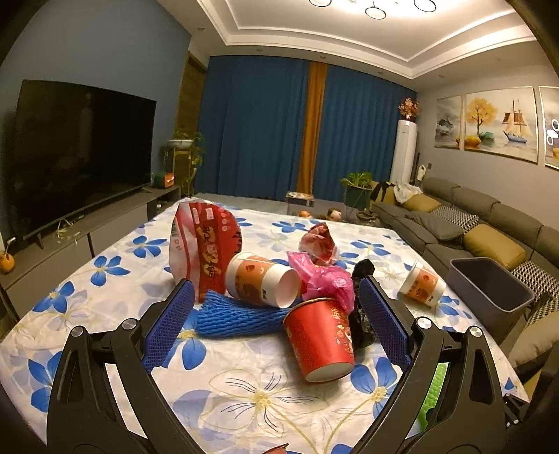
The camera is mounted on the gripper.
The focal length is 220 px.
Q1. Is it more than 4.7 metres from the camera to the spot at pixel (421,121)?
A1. No

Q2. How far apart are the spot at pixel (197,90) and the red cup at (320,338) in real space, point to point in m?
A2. 3.5 metres

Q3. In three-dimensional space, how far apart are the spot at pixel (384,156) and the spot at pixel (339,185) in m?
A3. 0.9 metres

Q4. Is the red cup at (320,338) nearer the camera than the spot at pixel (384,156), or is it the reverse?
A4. The red cup at (320,338)

